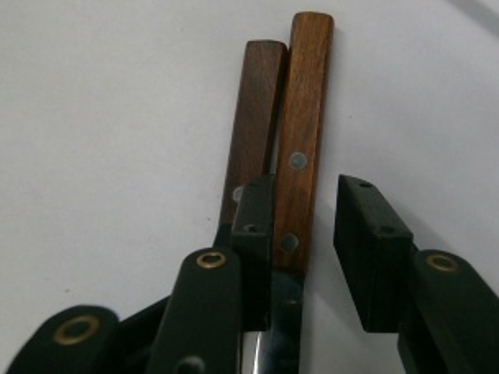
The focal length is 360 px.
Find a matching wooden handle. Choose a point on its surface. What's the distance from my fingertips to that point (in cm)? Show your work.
Where the fingertips would meet: at (298, 198), depth ≈ 11.2 cm
Matching wooden handle: at (312, 25), depth ≈ 13.7 cm
Ahead = object depth - fingertip depth = 13.7 - 11.2 = 2.5 cm
Right of the fingertips ≈ 0.7 cm
Down from the fingertips ≈ -6.5 cm
Straight-line distance = √(ahead² + right² + down²) = √(2.5² + 0.7² + (-6.5)²) = 7.0 cm
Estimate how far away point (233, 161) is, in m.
0.126
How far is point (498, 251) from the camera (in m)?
0.118
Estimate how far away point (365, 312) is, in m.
0.075
